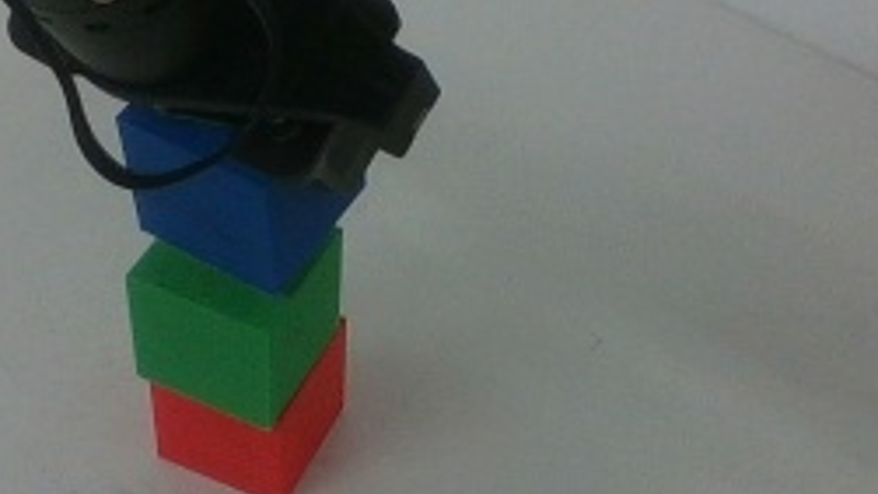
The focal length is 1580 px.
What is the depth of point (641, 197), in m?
0.67
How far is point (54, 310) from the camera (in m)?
0.61
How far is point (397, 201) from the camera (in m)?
0.66
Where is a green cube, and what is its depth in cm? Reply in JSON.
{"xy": [232, 341], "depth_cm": 49.0}
